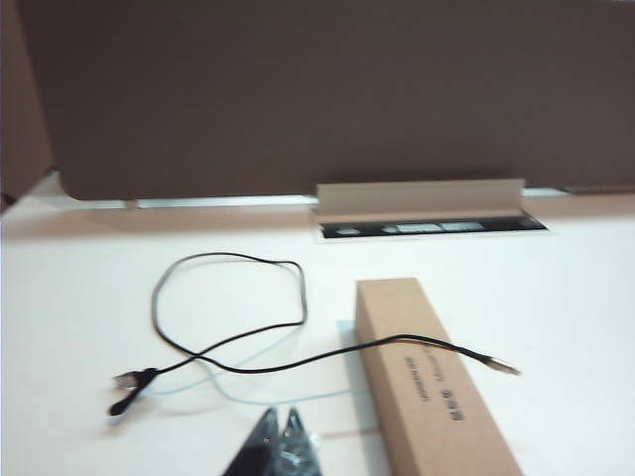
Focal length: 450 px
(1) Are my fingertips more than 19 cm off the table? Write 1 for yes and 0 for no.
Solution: 1
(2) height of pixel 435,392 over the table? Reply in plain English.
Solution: Pixel 435,392 is 6.7 cm above the table.
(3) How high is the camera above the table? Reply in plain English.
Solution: The lens's height over the table is 32.4 cm.
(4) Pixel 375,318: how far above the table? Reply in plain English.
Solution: Measured up from the table, pixel 375,318 is at 6.6 cm.
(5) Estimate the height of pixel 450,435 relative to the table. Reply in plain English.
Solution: Relative to the table, the height of pixel 450,435 is 6.7 cm.
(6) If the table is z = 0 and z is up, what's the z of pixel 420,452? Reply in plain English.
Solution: Pixel 420,452 is 6.7 cm above the table.
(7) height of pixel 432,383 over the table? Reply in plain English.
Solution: Measured up from the table, pixel 432,383 is at 6.6 cm.
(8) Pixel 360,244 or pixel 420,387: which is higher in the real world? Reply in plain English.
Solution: Of pixel 360,244 and pixel 420,387, pixel 420,387 is higher.
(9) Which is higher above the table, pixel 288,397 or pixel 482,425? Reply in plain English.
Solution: Of pixel 288,397 and pixel 482,425, pixel 482,425 is higher.
